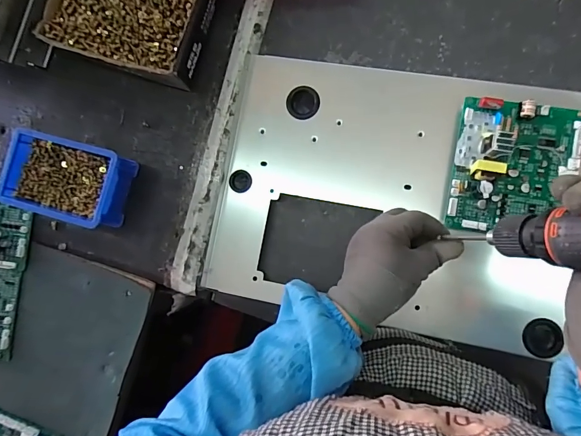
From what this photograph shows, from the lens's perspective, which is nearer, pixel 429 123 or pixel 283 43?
pixel 429 123

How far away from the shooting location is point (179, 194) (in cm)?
52.2

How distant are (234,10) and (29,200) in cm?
36.6

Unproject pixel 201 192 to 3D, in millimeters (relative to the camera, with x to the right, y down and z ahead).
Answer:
(-116, -35, 518)

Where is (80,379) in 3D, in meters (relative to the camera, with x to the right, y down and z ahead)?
(-0.269, 0.208, 0.524)

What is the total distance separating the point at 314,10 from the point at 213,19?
13.5 centimetres

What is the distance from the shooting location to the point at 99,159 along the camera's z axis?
50.1 cm

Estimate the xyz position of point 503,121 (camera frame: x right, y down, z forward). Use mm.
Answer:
(236, -108, 403)

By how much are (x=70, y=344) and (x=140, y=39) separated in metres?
0.41

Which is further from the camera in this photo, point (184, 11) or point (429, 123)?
point (184, 11)

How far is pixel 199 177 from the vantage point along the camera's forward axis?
52.0 centimetres

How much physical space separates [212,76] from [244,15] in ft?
0.32

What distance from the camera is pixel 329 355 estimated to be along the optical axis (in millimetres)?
299

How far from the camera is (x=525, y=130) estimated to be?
1.317 ft

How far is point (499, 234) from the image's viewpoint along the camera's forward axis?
27.5 cm

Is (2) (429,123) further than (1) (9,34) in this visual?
No

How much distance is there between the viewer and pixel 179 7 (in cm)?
50.5

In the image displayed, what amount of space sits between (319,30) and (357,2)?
61 mm

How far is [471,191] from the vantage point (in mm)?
411

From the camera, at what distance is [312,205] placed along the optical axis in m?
0.48

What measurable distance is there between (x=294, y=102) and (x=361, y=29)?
0.13 metres
